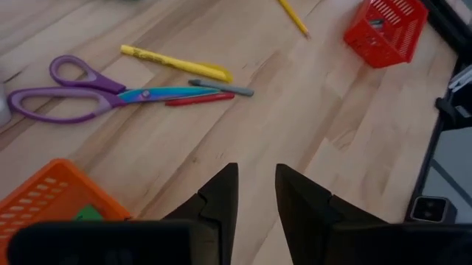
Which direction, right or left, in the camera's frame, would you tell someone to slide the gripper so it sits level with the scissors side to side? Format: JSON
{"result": "left"}
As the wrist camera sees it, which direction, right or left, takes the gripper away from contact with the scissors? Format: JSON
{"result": "right"}
